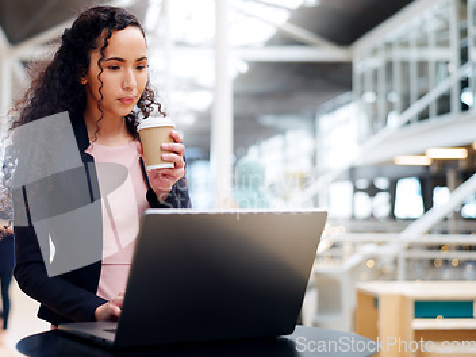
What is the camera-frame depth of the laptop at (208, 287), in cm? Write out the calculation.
Edge pixels: (60, 325), (296, 325)
Real size parallel to the image plane ≈ 32.6 cm
Size in pixels = 296 - 60 = 236 px
Focal length ≈ 690 px
Depth = focal length · real size / size in pixels = 690 · 32.6 / 236 = 95.3 cm
